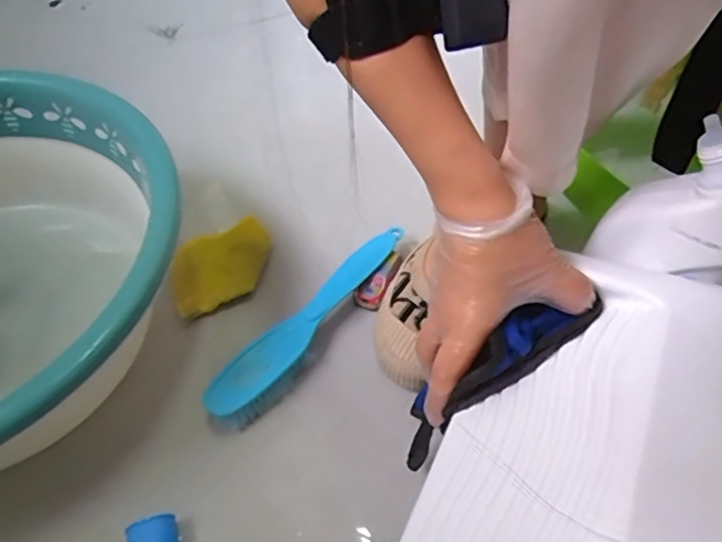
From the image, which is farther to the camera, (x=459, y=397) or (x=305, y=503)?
(x=305, y=503)

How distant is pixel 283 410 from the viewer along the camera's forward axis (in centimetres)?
46.8

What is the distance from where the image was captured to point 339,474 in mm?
436

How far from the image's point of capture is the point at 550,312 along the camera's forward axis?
1.149 ft

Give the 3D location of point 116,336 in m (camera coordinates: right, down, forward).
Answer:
(-0.150, 0.040, 0.355)

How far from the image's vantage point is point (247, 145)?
0.728 meters

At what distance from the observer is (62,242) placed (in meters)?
0.649

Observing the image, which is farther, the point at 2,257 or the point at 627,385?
the point at 2,257

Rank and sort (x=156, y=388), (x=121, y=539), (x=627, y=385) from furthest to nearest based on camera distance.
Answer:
(x=156, y=388)
(x=121, y=539)
(x=627, y=385)

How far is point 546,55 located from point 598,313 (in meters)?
0.162

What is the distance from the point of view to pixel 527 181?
326 millimetres

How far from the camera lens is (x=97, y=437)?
0.447 m

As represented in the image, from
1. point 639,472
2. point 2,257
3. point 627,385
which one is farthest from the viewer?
point 2,257

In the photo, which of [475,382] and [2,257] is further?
[2,257]

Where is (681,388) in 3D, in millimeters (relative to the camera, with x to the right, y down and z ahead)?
(164, 60, 296)

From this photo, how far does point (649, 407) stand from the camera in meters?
0.291

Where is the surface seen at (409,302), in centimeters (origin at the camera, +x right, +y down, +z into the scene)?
(4.1, 2.6, 48.3)

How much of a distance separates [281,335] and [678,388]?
0.956ft

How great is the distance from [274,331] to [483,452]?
0.218 meters

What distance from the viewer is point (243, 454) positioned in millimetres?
447

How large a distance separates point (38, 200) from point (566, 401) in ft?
1.756

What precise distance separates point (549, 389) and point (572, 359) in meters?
0.024

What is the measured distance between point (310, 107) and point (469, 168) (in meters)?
0.506
